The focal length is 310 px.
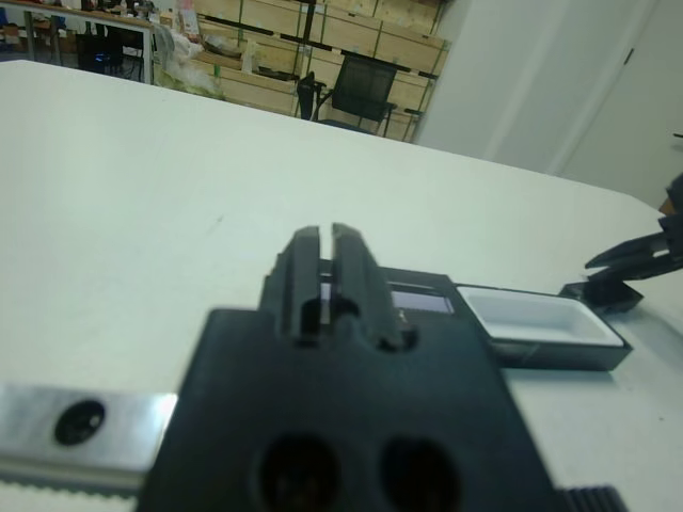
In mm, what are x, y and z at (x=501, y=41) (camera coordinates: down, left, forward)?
(-1592, -1308, 2288)

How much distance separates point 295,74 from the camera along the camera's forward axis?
2.770 m

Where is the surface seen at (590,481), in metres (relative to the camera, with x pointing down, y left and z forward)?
(0.096, -0.114, 0.130)

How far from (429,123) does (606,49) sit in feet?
4.448

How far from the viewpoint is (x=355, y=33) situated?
99.30 inches

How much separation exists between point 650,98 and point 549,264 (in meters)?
2.958

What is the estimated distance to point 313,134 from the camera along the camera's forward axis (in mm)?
564

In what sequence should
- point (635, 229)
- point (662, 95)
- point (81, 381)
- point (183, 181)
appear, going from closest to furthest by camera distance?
point (81, 381) → point (183, 181) → point (635, 229) → point (662, 95)

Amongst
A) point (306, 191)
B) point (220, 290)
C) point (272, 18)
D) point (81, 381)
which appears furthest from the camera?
point (272, 18)

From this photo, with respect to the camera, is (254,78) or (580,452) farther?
(254,78)

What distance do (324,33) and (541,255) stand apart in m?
2.843

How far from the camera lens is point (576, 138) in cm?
255.8

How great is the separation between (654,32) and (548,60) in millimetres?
788

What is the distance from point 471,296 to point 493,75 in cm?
288.1

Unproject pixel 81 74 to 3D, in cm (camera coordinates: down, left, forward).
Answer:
(-33.4, 43.9, 56.4)

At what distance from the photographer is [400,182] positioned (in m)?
0.438

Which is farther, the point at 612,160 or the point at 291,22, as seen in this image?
the point at 291,22

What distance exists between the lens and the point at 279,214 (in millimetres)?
276

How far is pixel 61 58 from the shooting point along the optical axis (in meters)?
3.116

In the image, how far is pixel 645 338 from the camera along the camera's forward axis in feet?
0.778

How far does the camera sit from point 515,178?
629 millimetres

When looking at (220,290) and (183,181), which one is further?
(183,181)

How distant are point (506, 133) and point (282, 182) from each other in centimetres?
283.8
